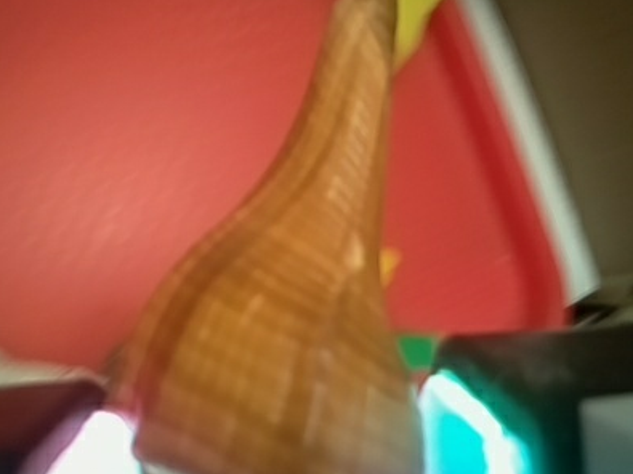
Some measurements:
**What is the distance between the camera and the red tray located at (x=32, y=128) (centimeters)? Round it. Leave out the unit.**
20

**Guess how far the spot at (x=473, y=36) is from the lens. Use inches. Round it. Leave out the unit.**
11

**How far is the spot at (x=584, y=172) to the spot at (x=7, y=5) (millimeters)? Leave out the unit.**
292

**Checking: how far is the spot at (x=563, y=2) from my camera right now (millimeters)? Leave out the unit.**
261

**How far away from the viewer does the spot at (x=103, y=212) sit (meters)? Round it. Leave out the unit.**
0.21

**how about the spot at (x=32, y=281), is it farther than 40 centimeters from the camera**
No

